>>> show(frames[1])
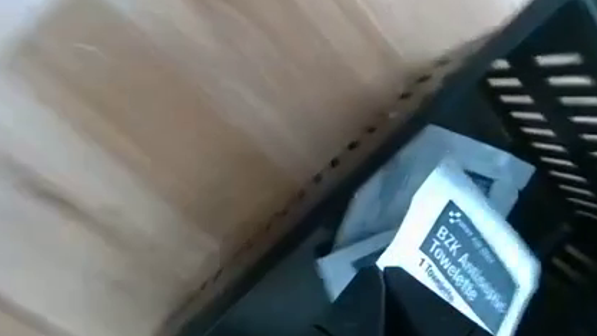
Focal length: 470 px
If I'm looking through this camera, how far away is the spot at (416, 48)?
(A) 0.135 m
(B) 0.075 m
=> (A)
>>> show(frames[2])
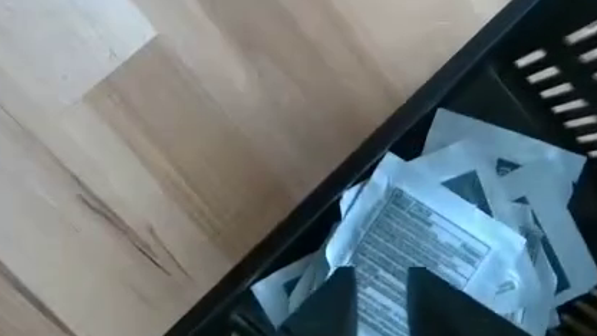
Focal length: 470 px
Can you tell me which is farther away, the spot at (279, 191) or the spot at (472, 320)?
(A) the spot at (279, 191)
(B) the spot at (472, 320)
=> (A)
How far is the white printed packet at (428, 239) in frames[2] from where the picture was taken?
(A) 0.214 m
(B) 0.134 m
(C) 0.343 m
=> (B)
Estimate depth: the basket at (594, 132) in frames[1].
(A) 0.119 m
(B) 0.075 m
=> (A)
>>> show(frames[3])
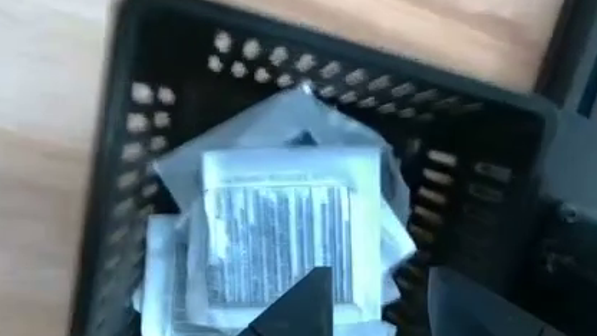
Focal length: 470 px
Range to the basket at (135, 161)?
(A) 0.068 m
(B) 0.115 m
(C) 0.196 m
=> (B)
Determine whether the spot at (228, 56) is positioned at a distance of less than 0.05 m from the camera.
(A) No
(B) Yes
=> (A)
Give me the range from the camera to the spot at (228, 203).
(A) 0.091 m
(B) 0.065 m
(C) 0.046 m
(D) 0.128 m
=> (D)
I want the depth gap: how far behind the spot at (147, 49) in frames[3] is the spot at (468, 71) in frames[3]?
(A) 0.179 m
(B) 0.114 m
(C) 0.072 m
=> (C)
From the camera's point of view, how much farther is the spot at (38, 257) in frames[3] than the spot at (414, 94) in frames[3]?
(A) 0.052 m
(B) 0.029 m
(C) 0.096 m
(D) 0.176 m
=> (B)
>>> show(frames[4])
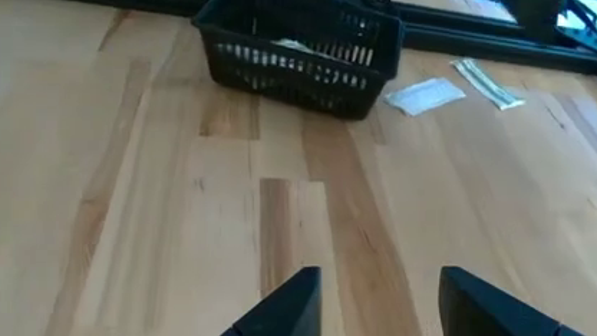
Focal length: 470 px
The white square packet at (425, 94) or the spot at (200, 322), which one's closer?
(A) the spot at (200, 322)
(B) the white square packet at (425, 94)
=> (A)
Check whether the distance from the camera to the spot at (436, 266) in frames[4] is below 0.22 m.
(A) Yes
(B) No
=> (B)
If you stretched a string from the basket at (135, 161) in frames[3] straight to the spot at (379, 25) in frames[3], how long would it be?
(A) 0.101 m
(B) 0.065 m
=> (A)
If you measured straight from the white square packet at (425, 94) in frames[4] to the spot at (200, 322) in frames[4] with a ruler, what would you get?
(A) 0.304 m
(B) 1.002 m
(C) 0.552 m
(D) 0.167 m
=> (A)
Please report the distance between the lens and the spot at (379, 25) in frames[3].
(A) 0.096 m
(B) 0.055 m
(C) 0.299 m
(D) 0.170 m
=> (D)
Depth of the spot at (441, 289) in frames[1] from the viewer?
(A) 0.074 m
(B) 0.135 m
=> (B)
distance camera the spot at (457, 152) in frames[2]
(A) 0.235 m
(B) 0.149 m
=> (B)
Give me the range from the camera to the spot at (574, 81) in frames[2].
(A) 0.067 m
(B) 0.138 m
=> (B)
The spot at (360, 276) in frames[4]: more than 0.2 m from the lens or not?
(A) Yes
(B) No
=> (A)
